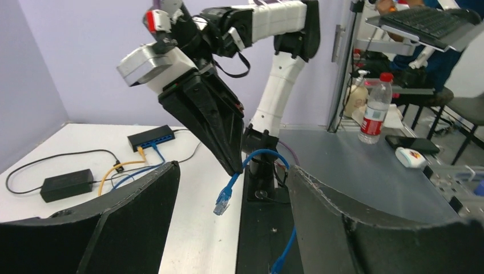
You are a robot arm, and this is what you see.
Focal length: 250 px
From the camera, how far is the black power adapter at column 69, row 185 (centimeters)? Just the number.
61.8
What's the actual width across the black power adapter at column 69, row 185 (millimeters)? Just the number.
61
